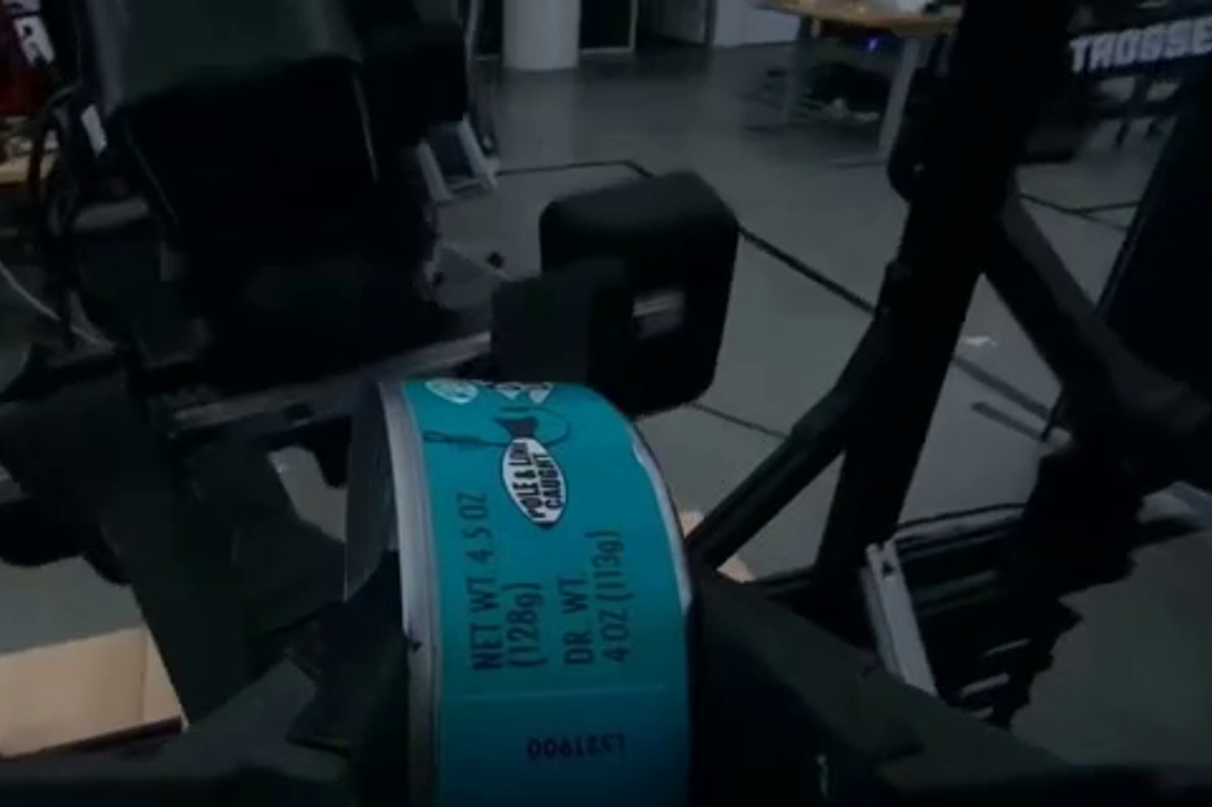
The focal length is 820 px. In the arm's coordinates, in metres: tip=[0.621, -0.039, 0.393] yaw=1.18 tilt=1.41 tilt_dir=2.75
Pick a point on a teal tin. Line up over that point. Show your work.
Teal tin: at (544, 579)
Spot straight below the gripper: (563, 601)
Gap right in the picture ~ -0.004 m
Gap up in the picture ~ -0.017 m (measured in the arm's xy plane; from this camera angle, the point appears above the landing spot)
Picture right, in the arm's axes = (cos(yaw), sin(yaw)) = (cos(1.18), sin(1.18)) = (0.381, 0.925)
Picture up, in the arm's axes = (-sin(yaw), cos(yaw)) = (-0.925, 0.381)
Move = gap right * picture right + gap up * picture up = -0.004 * (0.381, 0.925) + (-0.017) * (-0.925, 0.381) = (0.014, -0.010) m
New position = tip + move = (0.621, -0.039) + (0.014, -0.010) = (0.635, -0.049) m
Length of the move = sqrt(0.014**2 + (-0.010)**2) = 0.017 m
Already lined up (within 0.02 m)? 0.017 < 0.02, so yes
